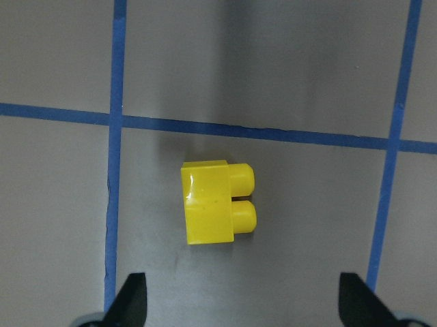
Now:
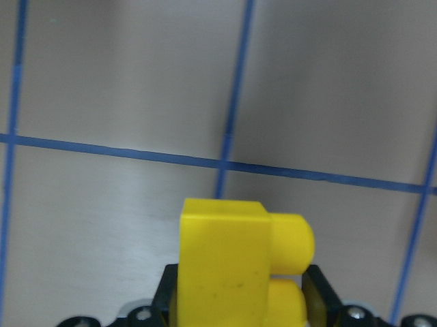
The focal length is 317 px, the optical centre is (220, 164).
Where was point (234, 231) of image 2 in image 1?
moved
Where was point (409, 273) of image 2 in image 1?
out of view
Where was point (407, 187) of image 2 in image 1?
out of view
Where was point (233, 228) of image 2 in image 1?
moved
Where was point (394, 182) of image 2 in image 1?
out of view
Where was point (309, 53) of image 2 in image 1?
out of view
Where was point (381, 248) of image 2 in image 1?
out of view
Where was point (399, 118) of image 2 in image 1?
out of view
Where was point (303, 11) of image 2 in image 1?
out of view
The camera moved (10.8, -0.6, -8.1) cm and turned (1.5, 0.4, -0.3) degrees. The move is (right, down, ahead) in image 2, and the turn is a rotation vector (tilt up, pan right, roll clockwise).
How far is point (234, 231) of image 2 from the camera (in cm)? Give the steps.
Same point in image 1: it moved, so can't triangulate
Depth ~ 12.3 cm
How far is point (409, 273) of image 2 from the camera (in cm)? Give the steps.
Same point in image 1: out of view, so can't triangulate
Depth ~ 37.5 cm
